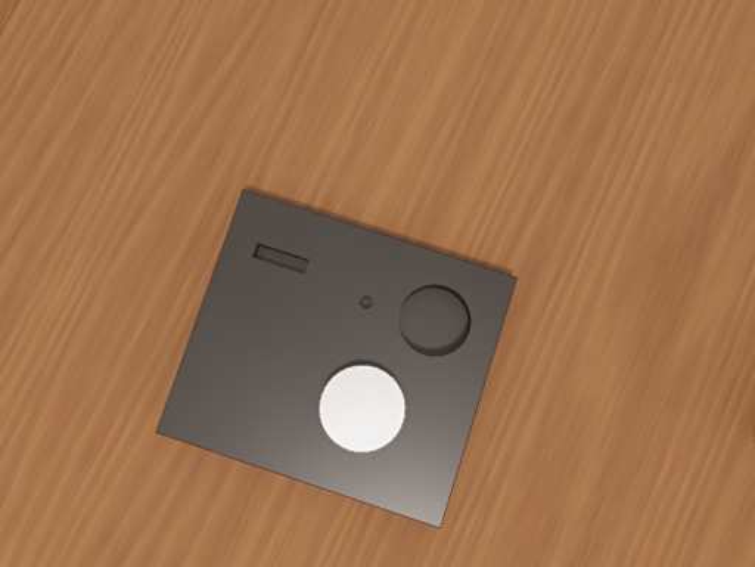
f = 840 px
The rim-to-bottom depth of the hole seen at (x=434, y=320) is 1 cm.
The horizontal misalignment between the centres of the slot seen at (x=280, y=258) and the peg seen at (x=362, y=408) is 7 cm.
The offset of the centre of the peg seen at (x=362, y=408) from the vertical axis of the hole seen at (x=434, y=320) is 5 cm.
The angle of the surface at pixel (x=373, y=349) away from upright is 90 deg.
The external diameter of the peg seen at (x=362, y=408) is 3 cm.
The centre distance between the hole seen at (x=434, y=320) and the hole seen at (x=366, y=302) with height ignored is 3 cm.
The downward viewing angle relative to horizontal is 82 deg.
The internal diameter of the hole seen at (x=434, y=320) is 3 cm.
